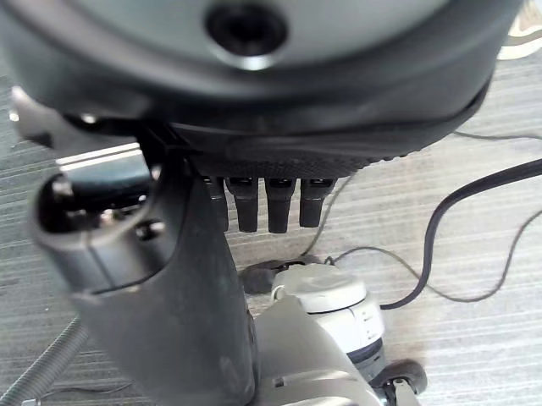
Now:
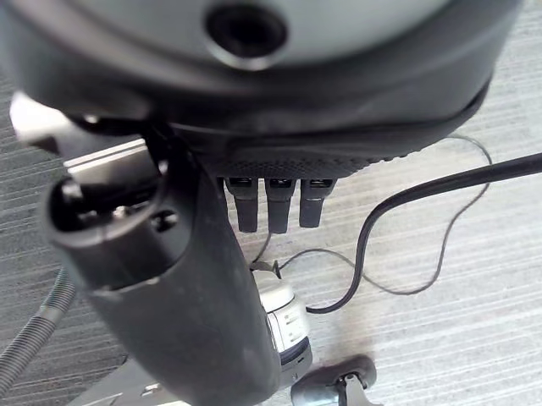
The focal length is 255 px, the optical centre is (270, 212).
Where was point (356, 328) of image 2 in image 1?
[406, 332]
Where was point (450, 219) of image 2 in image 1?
[520, 225]
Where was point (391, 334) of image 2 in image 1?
[445, 342]
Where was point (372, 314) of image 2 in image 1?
[425, 319]
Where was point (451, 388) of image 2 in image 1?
[506, 403]
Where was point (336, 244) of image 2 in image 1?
[391, 244]
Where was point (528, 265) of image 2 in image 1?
out of view
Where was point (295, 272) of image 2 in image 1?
[345, 269]
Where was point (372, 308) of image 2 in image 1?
[426, 313]
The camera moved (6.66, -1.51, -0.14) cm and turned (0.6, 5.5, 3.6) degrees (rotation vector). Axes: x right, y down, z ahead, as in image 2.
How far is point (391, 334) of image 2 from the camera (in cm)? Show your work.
Same point in image 1: (445, 342)
Lens distortion: small
Without the rotation = (445, 342) rotated by (-0.6, -5.5, -3.6) degrees = (419, 328)
Disparity in x = 419 - 391 = 28 px
Pixels from centre = 419 - 270 = 149 px
Depth = (focal length × move right - pixels from centre × move ahead) / disparity = (255 × 6.66 - 149 × (-0.14)) / 28 = (1698.3 - (-20.86)) / 28 = 1719.16 / 28 = 61.4 cm
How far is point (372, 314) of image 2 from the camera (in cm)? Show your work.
Same point in image 1: (425, 319)
Lens distortion: small
Without the rotation = (425, 319) rotated by (-0.6, -5.5, -3.6) degrees = (400, 308)
Disparity in x = 400 - 372 = 28 px
Pixels from centre = 400 - 270 = 130 px
Depth = (focal length × move right - pixels from centre × move ahead) / disparity = (255 × 6.66 - 130 × (-0.14)) / 28 = (1698.3 - (-18.2)) / 28 = 1716.5 / 28 = 61.3 cm
